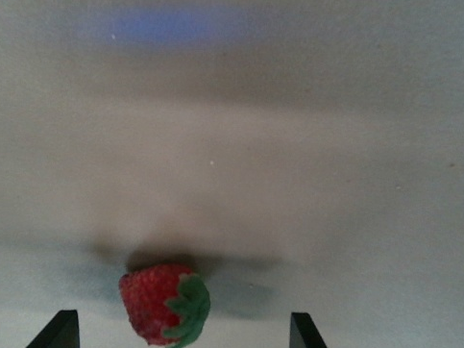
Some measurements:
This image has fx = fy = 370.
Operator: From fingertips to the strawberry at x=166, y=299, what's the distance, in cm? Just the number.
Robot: 3.9
